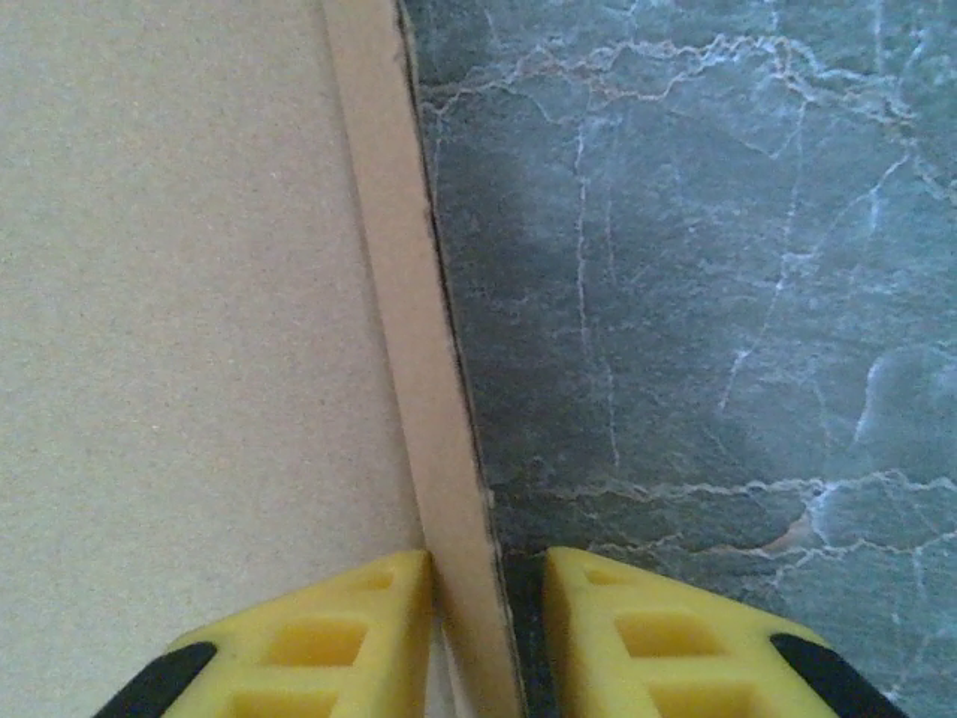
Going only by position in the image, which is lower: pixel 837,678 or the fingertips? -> Pixel 837,678.
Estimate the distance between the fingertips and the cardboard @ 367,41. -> 8.1 cm.
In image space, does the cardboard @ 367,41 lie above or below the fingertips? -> Above.
